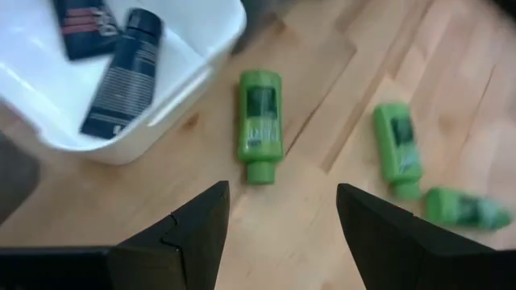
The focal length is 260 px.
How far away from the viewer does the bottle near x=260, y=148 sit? Roughly 210 millimetres.
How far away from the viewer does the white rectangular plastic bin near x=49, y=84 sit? Roughly 195 millimetres.
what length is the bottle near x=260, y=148 Roughly 98 millimetres.
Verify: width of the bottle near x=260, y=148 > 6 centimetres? No.
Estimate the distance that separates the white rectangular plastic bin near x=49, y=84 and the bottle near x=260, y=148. Roughly 167 millimetres.
